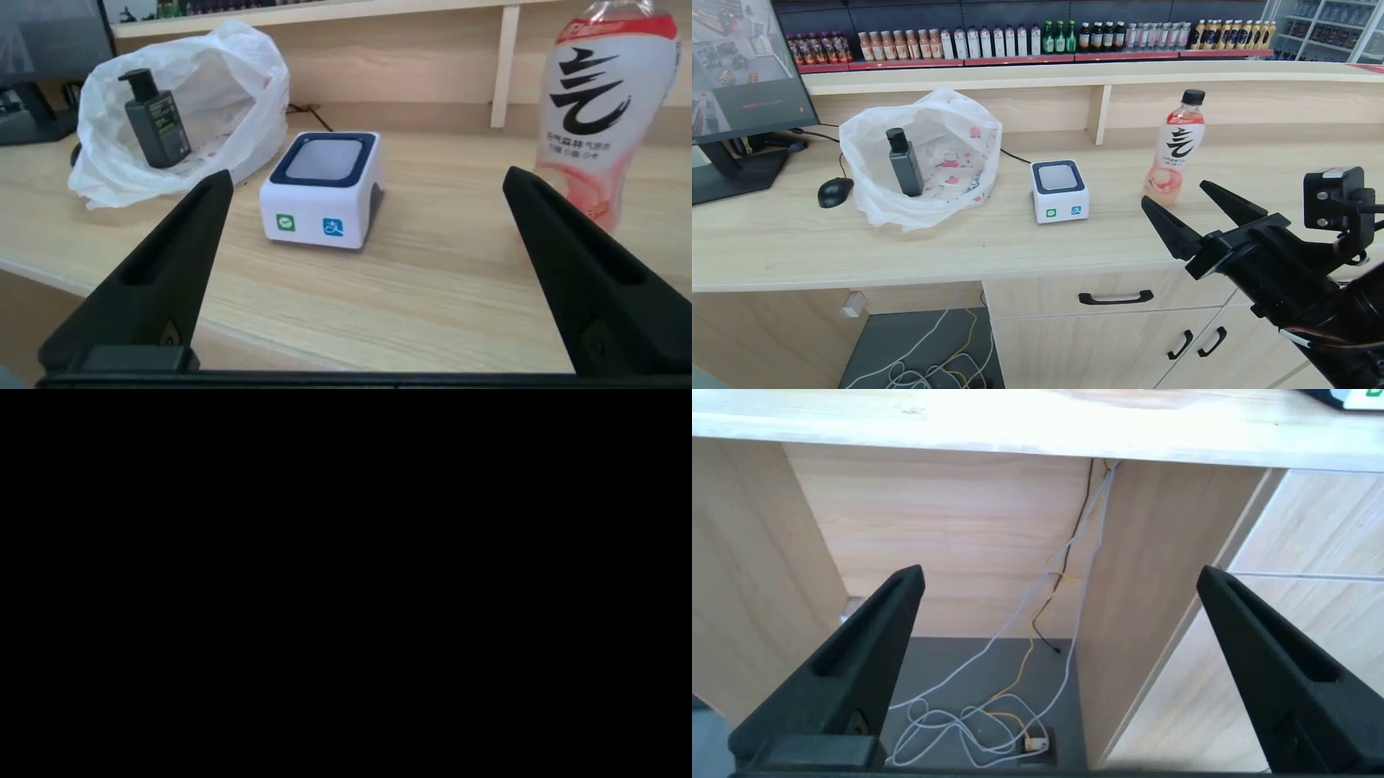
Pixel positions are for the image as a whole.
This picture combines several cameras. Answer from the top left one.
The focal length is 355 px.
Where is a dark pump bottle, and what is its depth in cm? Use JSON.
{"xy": [155, 119], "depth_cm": 50.6}
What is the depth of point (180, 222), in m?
0.096
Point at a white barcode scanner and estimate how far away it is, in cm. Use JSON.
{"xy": [320, 202], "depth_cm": 31.0}
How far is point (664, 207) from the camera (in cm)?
33.5
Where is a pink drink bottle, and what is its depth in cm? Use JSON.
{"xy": [590, 103], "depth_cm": 20.7}
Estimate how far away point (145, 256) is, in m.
0.084
